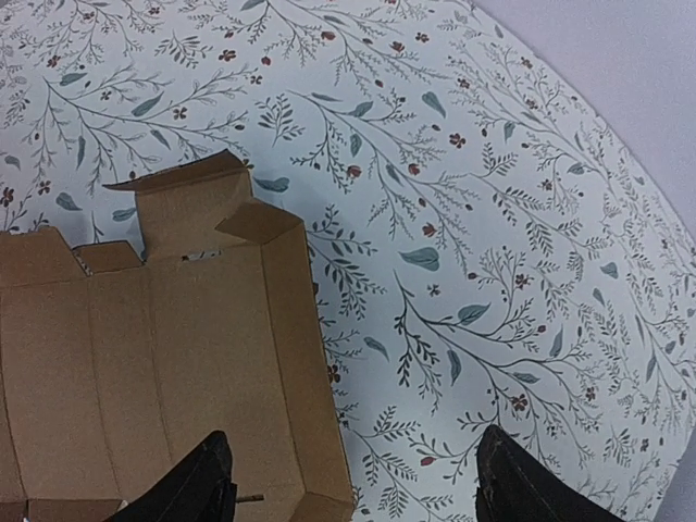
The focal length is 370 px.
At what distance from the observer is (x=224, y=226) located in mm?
228

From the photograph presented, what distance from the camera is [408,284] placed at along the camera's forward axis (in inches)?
11.12

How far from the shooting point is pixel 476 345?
0.28 m

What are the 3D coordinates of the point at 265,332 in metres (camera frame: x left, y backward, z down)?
(0.056, -0.242, 0.049)

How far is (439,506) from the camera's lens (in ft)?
0.79

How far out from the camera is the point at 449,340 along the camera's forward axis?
0.28m

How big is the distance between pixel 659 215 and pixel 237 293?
0.52 metres

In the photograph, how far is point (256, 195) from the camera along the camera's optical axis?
10.94 inches

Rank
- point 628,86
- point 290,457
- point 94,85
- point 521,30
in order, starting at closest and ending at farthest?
point 290,457
point 94,85
point 628,86
point 521,30

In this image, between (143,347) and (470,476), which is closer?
(143,347)

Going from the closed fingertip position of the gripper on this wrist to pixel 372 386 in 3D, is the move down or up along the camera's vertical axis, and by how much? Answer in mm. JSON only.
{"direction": "down", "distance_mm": 40}

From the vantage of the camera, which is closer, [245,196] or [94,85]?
[245,196]

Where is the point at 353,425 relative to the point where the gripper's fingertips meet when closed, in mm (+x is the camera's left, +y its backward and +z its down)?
(-2, -155, 67)

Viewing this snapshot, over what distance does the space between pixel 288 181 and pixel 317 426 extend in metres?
0.18

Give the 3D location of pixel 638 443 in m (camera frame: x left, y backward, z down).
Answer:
(-0.320, -0.287, 0.204)

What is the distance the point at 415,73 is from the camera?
34.2cm

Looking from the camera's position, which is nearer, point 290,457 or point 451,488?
point 290,457

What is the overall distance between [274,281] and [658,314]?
1.417 feet

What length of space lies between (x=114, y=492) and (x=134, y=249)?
0.609 ft

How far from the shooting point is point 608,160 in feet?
1.23

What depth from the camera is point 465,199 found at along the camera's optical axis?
313 millimetres

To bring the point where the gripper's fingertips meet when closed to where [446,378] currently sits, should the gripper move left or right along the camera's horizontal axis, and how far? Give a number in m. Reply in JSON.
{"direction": "right", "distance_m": 0.073}

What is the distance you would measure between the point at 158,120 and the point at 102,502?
314mm

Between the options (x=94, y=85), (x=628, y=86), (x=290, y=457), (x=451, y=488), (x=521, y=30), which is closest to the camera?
(x=290, y=457)

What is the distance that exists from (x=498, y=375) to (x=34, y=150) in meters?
0.46

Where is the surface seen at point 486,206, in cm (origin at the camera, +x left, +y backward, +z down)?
(-12.3, -31.6, -4.7)

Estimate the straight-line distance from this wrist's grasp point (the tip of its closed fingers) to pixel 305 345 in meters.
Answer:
0.12
